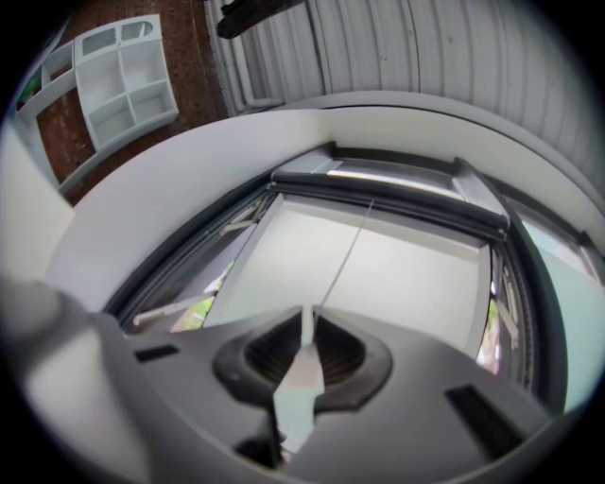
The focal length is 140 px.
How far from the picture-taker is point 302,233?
52.1cm

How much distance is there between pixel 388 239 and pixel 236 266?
1.771 ft

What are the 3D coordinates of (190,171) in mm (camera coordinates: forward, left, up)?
(343, 355, 203)

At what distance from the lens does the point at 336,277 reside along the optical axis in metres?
0.411

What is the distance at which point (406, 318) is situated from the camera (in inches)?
11.67

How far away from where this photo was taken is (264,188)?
1.736ft

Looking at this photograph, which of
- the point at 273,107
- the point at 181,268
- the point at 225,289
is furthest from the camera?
the point at 273,107

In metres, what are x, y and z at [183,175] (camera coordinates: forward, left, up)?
(0.329, 0.367, 0.188)

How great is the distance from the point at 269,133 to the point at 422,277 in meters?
0.783

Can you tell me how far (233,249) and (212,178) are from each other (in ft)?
0.899

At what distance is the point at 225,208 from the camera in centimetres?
44.6

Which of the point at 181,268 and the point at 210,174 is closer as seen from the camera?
the point at 181,268

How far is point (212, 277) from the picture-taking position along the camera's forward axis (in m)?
0.479

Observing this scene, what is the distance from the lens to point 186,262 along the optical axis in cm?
34.4

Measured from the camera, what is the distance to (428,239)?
1.190ft

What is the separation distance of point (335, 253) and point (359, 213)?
160 mm

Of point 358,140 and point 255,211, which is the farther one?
point 358,140
